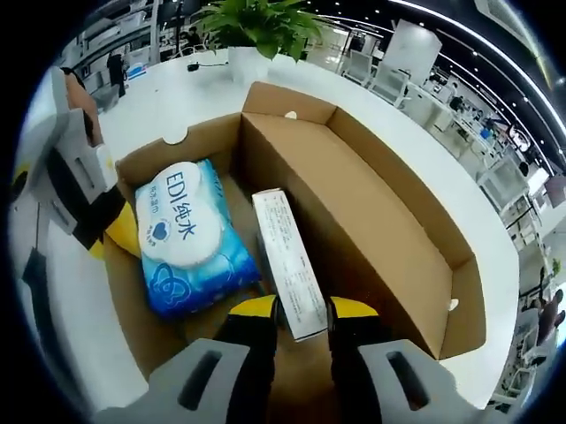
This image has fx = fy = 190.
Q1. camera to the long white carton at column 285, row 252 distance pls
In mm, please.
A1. 132 millimetres

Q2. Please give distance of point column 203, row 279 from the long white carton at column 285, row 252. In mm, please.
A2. 64 millimetres

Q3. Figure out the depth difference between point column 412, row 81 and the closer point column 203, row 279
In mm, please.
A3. 2876 millimetres

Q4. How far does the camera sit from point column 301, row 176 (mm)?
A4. 135 millimetres

